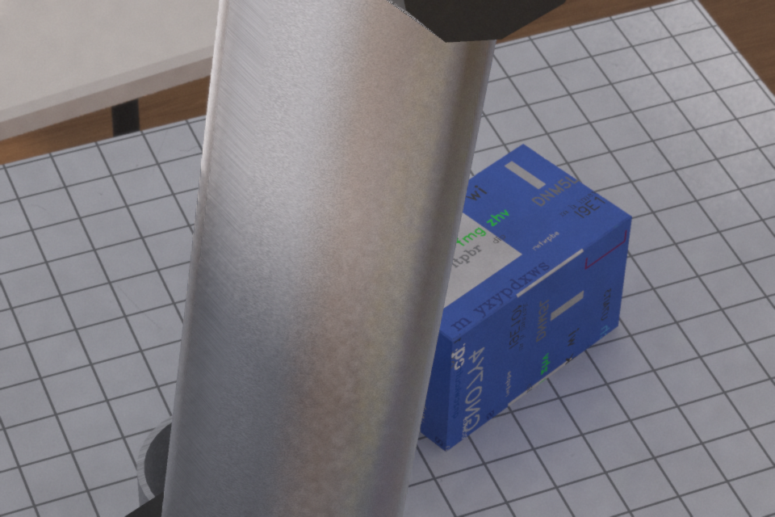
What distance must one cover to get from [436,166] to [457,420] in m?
0.426

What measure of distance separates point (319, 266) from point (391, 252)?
0.074 feet

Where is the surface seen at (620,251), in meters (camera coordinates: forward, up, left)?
(1.170, 0.003, -0.112)

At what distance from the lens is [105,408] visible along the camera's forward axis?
1.165m

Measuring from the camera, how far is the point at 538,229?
1.151 meters

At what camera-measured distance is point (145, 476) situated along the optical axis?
1034 millimetres

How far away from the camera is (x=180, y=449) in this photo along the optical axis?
0.817 m

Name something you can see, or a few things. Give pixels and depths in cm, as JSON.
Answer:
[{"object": "box", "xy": [521, 290], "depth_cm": 112.1}]

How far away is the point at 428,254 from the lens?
753 mm

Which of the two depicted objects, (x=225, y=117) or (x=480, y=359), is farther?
(x=480, y=359)

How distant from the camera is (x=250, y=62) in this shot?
71.0 cm

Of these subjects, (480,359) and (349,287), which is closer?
(349,287)

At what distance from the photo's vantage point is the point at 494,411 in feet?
3.817

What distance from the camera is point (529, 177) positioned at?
1.177 m

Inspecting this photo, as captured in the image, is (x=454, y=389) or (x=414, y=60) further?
(x=454, y=389)

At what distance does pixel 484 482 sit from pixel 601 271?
4.63 inches

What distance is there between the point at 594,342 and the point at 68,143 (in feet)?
4.616

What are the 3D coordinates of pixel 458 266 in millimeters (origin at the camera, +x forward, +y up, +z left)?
(1131, -4, -33)
